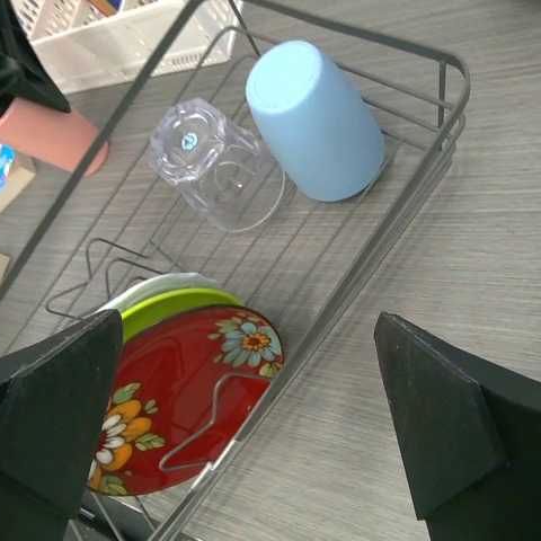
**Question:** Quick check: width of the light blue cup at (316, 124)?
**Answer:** 66 mm

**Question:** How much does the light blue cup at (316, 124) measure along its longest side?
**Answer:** 119 mm

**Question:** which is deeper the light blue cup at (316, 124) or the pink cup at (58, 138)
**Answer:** the pink cup

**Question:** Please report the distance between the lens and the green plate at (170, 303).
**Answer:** 275 mm

